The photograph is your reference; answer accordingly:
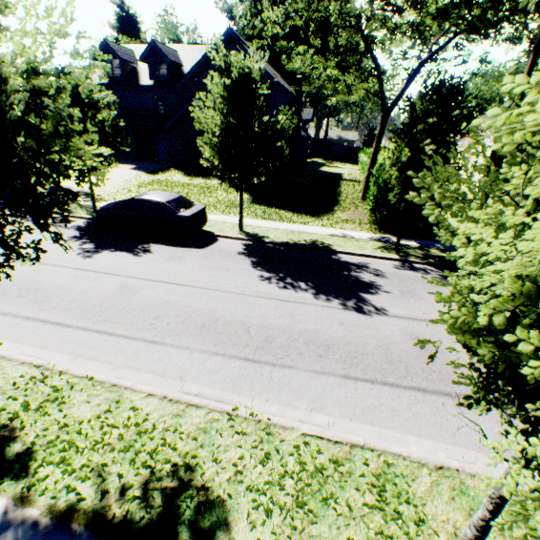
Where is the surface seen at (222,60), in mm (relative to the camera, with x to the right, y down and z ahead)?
(-1765, -7833, 11679)

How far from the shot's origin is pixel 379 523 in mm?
3588

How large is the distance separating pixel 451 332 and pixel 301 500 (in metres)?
2.94

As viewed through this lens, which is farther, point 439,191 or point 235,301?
point 235,301

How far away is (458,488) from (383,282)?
6.80m

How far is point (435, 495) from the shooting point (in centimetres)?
392

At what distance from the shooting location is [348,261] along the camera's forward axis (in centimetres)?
1185

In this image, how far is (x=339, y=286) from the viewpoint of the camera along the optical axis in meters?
9.75

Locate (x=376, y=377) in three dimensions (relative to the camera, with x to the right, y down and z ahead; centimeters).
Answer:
(213, 216, 604)

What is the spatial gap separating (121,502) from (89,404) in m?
1.85

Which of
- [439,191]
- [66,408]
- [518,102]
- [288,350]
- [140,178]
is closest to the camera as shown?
[518,102]

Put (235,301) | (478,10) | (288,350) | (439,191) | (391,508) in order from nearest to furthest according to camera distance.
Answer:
(439,191), (391,508), (288,350), (235,301), (478,10)

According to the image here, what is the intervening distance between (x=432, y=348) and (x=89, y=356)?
749cm

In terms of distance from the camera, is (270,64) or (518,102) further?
(270,64)

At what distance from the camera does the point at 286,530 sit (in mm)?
3470

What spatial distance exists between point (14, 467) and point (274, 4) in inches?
2857

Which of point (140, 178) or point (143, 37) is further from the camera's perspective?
point (143, 37)

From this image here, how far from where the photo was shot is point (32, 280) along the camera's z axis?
29.5 feet

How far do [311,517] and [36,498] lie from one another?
3.34m

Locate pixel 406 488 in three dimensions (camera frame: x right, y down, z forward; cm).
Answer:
(183, 292, 399)

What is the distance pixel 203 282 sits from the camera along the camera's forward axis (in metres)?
9.46

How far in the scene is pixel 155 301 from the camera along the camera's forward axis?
8.24m

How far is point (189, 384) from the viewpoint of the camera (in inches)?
221
